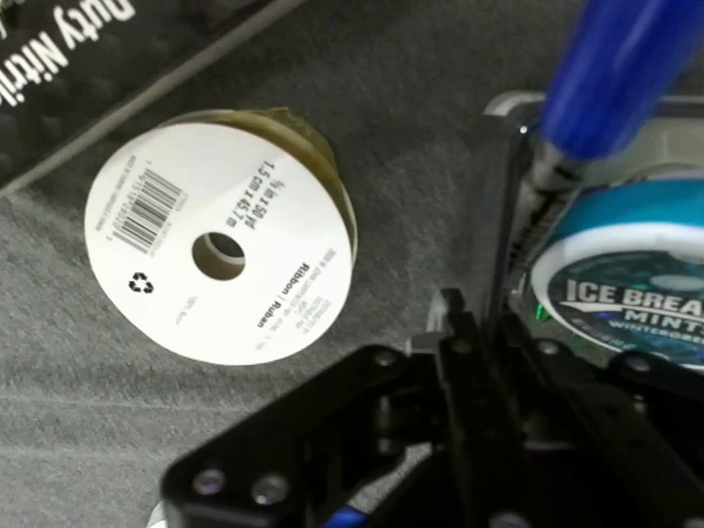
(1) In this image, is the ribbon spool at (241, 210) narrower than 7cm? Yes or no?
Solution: No
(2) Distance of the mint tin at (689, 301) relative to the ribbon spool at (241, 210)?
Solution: The distance is about 14.6cm.
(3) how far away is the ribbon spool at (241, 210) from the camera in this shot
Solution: Close to 19.5cm.
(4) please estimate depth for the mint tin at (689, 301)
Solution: The camera is 14.7cm from the mint tin at (689, 301).
